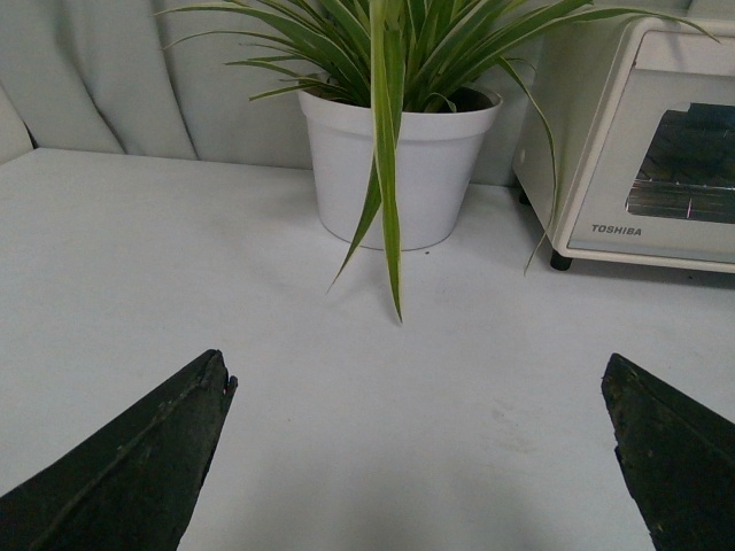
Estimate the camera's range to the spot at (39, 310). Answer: 33.8cm
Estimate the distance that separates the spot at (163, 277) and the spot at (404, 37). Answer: 27.6cm
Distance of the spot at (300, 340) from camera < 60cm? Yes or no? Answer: Yes
